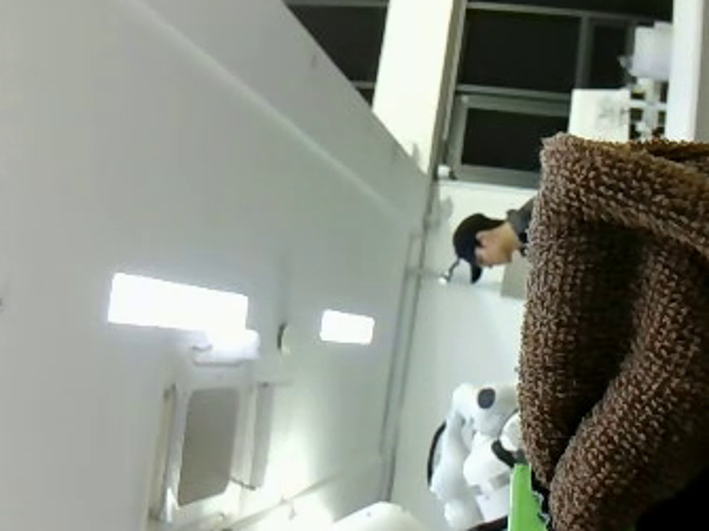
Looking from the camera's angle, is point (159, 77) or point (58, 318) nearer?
point (58, 318)

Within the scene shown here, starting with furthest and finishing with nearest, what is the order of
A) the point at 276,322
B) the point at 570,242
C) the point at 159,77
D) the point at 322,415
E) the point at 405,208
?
the point at 405,208
the point at 322,415
the point at 276,322
the point at 159,77
the point at 570,242

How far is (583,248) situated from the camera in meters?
0.113

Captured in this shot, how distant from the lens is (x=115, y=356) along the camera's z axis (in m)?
2.611

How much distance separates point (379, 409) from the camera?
221.59 inches

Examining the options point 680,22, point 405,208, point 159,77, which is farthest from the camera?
point 405,208

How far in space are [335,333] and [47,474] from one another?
8.316ft

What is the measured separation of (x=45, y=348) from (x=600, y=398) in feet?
7.771

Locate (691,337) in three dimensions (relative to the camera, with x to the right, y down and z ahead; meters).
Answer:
(0.049, 0.010, 0.104)

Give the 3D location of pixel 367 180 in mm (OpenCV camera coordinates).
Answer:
(78, -553, 5014)

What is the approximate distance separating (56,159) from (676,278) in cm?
236.0

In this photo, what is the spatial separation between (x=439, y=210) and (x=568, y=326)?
596.4 cm

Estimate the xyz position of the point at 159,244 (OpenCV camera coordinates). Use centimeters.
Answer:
(-73.1, -8.1, 283.7)

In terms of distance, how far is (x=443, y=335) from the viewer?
588.0cm

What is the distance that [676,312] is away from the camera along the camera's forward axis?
0.106 metres

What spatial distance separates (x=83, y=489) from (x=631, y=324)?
264.5cm

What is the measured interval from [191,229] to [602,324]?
118.25 inches

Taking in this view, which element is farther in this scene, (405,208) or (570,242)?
(405,208)

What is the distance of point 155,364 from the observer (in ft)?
9.389

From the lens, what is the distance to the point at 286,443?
4111 mm

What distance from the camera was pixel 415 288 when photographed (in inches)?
234.04

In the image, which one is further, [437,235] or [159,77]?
[437,235]

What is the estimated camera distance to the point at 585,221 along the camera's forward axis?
0.112 m
